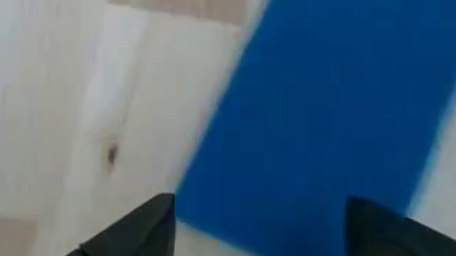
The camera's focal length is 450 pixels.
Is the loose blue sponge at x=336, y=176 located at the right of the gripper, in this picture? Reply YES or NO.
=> YES
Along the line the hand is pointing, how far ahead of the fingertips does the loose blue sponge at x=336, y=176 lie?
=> The gripper's remaining advance to be level with the loose blue sponge at x=336, y=176 is 22 mm.
